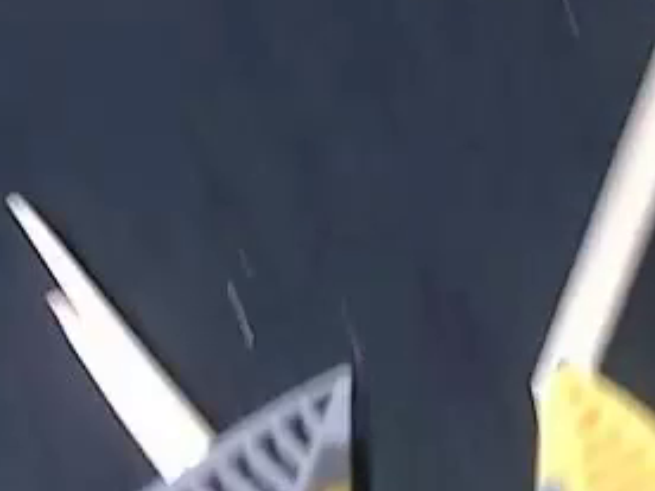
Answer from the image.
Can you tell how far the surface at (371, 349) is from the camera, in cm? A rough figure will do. 23 centimetres.
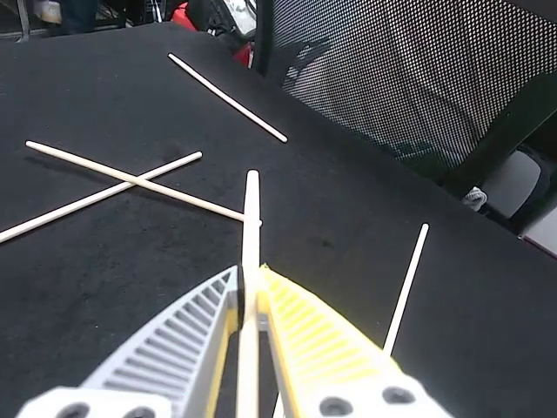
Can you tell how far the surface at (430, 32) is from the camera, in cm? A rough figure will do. 45 centimetres.
